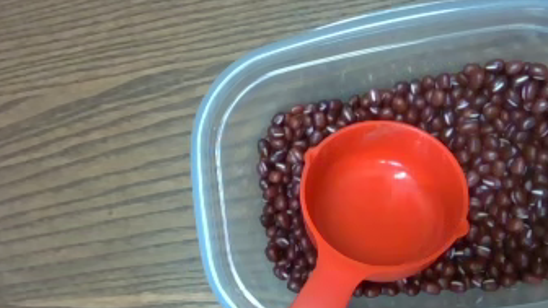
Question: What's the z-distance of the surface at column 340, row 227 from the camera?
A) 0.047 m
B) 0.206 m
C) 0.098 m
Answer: B)

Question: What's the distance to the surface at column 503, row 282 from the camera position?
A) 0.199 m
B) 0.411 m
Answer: A)

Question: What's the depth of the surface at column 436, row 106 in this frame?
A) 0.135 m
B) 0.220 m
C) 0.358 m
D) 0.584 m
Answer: B)

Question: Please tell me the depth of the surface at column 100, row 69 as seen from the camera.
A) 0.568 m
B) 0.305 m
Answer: B)

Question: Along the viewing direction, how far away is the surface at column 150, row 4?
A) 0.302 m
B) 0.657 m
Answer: A)

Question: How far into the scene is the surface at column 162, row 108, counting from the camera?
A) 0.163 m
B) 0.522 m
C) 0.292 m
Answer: C)

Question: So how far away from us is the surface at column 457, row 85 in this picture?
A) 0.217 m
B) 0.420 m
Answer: A)

